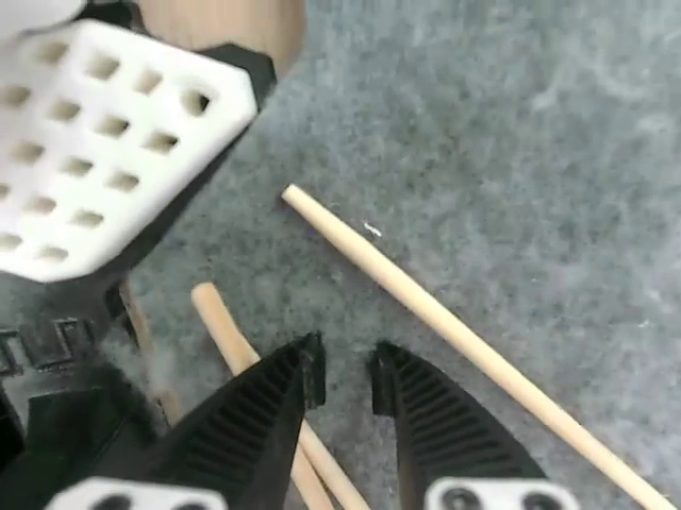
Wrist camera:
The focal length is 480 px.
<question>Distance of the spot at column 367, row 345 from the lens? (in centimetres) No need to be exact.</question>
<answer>12 centimetres, roughly.</answer>
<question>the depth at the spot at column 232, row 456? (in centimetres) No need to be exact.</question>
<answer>Its depth is about 9 centimetres.</answer>
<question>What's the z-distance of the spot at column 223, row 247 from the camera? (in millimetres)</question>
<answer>It's 111 millimetres away.</answer>
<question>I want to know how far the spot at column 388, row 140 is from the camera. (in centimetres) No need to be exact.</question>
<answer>10 centimetres or so.</answer>
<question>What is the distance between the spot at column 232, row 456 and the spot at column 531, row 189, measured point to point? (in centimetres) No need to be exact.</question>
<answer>Close to 8 centimetres.</answer>
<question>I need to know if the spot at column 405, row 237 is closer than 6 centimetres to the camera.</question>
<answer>no</answer>
